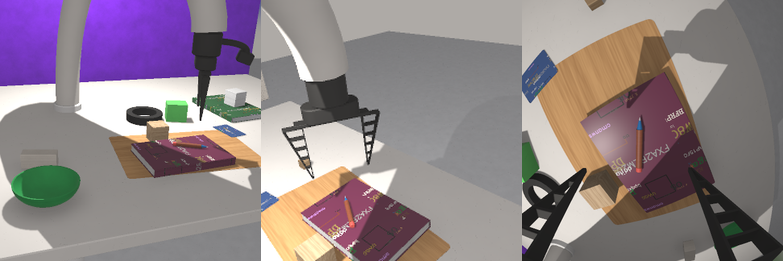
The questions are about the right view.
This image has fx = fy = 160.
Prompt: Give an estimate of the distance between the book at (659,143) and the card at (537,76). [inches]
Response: 9.4 in.

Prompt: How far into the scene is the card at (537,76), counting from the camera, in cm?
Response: 20.4 cm.

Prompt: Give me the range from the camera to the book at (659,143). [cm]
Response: 23.1 cm.

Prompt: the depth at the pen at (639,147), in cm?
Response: 22.1 cm.

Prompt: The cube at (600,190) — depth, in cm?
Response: 22.2 cm.

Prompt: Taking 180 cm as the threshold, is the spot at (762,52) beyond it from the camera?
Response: No.

